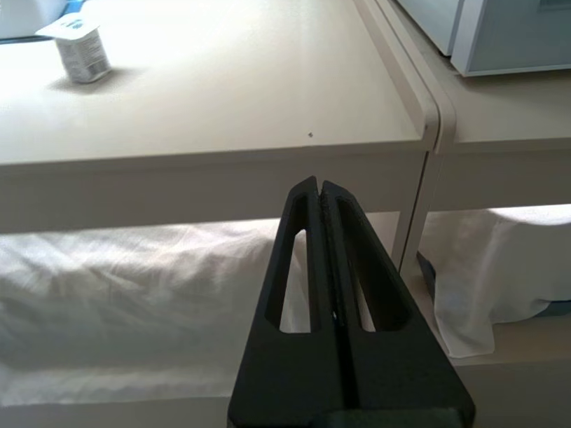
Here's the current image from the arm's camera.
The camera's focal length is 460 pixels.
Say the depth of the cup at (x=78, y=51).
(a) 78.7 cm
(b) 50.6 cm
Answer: b
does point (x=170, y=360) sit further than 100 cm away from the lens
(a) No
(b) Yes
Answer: a
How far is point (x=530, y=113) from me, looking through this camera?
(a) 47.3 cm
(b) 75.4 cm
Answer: a
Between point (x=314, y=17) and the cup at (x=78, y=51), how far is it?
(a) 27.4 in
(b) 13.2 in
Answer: b
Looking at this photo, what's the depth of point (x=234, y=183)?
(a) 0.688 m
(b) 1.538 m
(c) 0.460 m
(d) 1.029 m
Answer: c
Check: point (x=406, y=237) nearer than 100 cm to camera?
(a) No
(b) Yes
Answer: b
